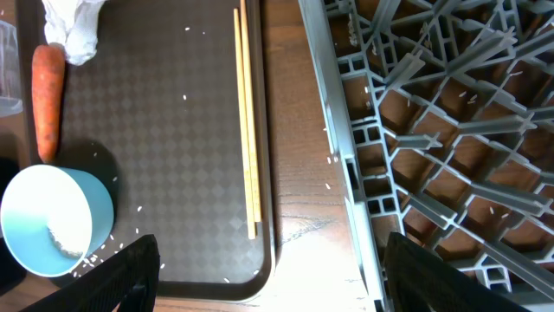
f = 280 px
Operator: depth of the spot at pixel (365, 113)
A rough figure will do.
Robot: 27 cm from the camera.
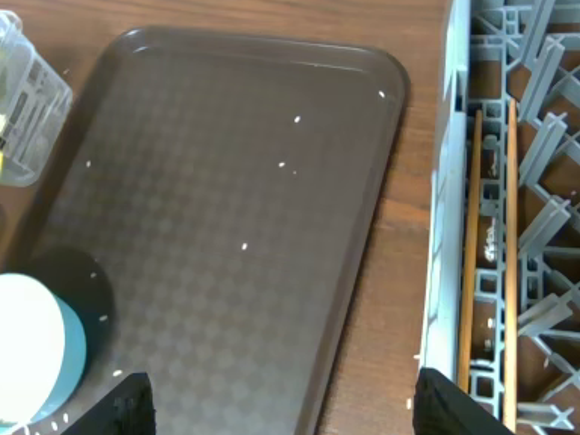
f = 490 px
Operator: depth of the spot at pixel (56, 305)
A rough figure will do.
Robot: 35 cm from the camera.
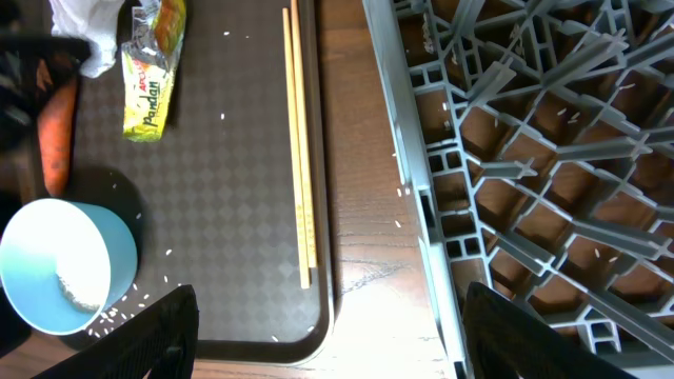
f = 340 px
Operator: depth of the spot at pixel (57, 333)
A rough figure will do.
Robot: 30 cm from the camera.
